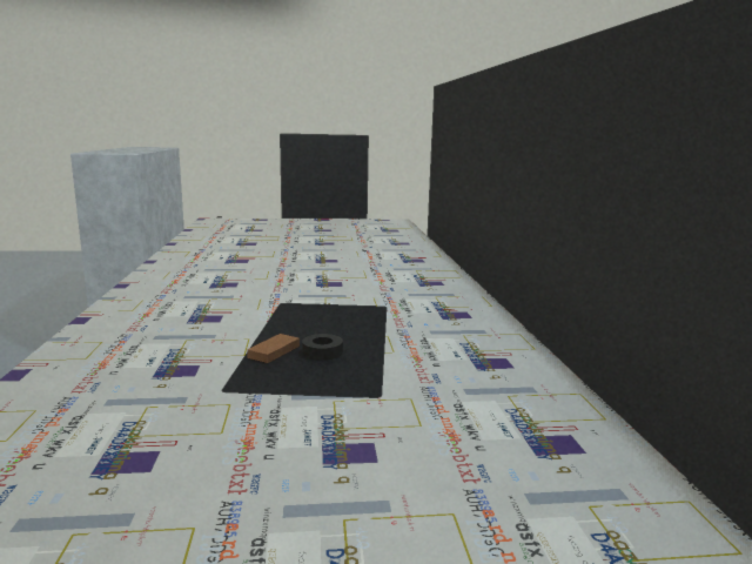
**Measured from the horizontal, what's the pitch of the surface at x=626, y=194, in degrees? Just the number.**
90

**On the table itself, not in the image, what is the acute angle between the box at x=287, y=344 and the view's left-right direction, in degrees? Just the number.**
62

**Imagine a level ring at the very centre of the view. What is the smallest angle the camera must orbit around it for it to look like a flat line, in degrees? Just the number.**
15

